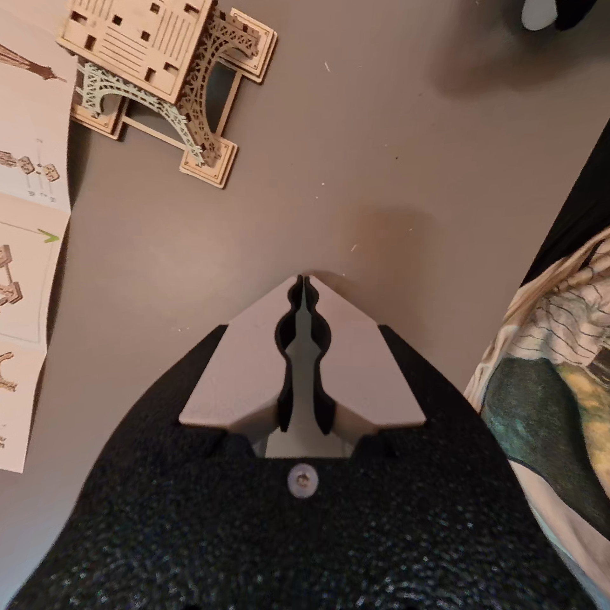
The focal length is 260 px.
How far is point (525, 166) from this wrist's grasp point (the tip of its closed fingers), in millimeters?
155

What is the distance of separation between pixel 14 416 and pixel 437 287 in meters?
0.286

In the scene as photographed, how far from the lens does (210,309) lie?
16.2 centimetres

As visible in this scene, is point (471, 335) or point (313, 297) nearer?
point (313, 297)

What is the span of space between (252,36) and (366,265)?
132 mm

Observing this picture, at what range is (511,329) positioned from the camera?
0.224m

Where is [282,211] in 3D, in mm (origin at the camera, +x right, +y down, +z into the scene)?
(-14, -57, 154)

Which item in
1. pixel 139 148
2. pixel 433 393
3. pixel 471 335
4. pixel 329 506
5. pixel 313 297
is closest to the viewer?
pixel 329 506

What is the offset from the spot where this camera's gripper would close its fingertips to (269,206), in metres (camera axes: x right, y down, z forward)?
(-0.021, -0.045, 0.001)

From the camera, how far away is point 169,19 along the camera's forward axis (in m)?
0.102

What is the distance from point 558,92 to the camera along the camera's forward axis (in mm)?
153

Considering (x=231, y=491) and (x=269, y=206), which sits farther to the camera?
(x=269, y=206)

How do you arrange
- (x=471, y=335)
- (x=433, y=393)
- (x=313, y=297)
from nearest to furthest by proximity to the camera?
(x=433, y=393), (x=313, y=297), (x=471, y=335)

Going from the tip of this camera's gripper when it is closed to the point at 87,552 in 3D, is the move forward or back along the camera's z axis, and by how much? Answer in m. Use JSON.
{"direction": "back", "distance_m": 0.110}

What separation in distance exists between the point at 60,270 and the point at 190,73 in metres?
0.130

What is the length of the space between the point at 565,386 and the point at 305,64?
279 mm

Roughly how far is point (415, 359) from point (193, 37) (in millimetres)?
152

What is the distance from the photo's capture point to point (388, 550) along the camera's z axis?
0.136 ft

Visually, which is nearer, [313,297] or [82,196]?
[313,297]

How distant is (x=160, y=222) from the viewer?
0.150 metres

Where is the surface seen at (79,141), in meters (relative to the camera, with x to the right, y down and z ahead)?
(-0.123, -0.089, 0.140)

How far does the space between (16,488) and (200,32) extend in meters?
0.290

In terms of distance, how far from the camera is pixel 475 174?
15.9cm

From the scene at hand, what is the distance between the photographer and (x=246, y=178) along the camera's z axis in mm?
149

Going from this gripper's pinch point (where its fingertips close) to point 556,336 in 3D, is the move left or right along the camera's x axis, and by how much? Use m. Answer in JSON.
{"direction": "right", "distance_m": 0.187}

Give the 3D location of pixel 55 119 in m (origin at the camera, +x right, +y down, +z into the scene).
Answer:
(-0.124, -0.092, 0.127)

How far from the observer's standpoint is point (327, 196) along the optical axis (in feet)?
0.508
